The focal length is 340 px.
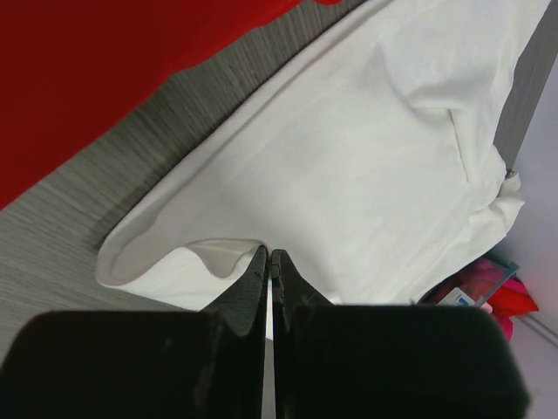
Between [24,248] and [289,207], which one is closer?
[24,248]

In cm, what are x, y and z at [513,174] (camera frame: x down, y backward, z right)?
(-5.9, -53.4, 36.8)

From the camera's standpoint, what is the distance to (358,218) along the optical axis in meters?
0.312

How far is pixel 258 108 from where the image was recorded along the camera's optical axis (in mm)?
172

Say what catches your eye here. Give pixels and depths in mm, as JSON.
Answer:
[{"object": "white t-shirt", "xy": [366, 158], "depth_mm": 260}]

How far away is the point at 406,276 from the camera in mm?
509

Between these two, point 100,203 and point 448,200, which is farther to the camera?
point 448,200

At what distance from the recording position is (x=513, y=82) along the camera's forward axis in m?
0.346

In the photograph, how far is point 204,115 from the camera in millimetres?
158

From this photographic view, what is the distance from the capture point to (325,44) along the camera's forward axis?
173mm

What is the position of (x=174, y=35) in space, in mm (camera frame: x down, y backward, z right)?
(-49, -94, -29)

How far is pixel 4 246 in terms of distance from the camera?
13.8 cm

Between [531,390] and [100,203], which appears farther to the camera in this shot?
[531,390]

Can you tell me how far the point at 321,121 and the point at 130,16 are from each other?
0.449ft

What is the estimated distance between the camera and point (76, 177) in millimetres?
139

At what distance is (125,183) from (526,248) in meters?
0.773

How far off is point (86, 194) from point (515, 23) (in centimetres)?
32.4
